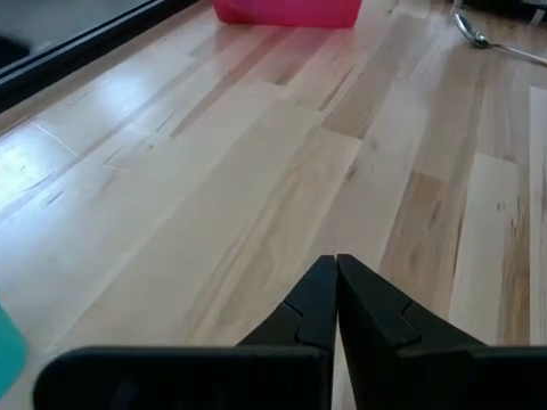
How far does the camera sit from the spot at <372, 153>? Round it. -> 0.29 m
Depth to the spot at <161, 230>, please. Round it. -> 0.24 m
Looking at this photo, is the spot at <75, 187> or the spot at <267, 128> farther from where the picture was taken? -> the spot at <267, 128>
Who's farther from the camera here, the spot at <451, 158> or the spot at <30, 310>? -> the spot at <451, 158>
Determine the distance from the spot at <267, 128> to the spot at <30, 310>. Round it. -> 0.20 m
